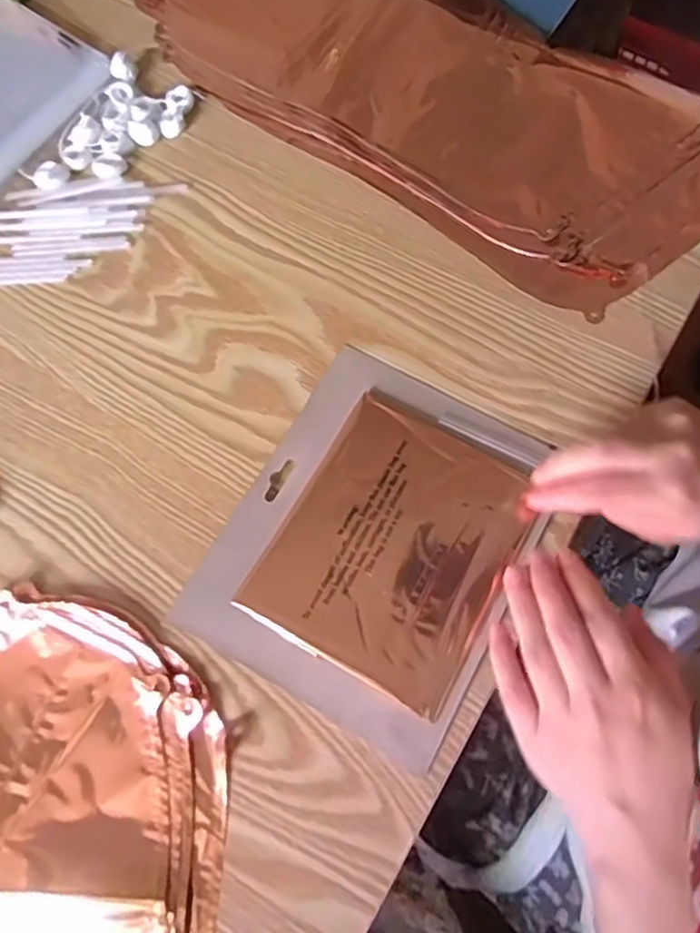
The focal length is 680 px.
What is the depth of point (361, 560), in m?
0.39
